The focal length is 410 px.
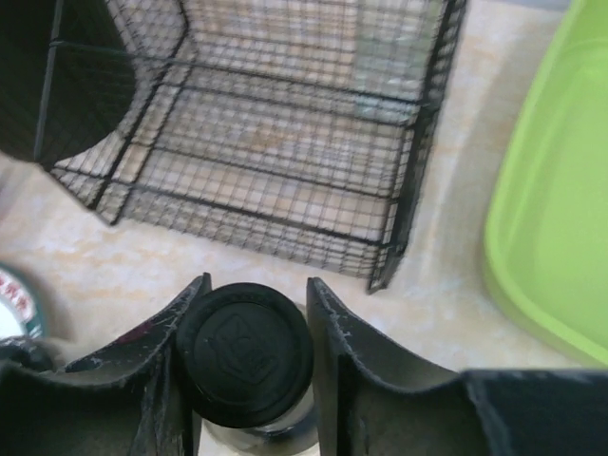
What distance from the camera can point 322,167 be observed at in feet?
1.294

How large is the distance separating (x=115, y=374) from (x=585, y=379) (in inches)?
2.49

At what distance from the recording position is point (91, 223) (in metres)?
0.381

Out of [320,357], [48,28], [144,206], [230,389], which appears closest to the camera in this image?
[230,389]

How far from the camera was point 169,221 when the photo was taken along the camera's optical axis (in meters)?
0.379

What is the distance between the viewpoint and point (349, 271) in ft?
1.162

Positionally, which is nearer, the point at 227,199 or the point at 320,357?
the point at 320,357

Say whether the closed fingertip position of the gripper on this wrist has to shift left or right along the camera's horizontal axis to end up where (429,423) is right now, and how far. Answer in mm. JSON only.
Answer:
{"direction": "right", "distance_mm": 30}

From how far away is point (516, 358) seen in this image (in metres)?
0.322

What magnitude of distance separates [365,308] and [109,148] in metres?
0.304

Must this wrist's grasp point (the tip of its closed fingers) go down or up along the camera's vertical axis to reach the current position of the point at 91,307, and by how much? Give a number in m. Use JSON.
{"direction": "down", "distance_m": 0.049}

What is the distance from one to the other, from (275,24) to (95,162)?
0.257m

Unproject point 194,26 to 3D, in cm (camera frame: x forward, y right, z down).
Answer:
(47.9, -13.1, -24.0)

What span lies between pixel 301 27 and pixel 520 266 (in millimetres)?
337

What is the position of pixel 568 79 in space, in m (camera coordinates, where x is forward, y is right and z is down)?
(0.419, 0.257, -0.145)

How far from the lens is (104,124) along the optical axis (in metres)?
0.409

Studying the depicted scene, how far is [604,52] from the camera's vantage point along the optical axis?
42.7 cm

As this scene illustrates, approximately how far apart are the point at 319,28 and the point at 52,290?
0.389m

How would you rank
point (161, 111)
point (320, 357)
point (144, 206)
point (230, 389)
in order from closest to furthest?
point (230, 389)
point (320, 357)
point (144, 206)
point (161, 111)

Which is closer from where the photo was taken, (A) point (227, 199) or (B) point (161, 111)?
(A) point (227, 199)

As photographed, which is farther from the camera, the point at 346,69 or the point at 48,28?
the point at 346,69

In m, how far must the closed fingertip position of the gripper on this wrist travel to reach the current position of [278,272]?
0.208

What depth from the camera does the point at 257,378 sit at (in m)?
0.085

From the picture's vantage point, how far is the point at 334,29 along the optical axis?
0.464 m

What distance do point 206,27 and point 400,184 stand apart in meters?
0.299

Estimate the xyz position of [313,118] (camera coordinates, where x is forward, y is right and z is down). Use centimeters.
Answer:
(41.9, 0.9, -11.1)

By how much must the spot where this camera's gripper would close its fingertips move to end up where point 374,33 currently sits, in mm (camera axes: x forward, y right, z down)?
(153, 67, -162)
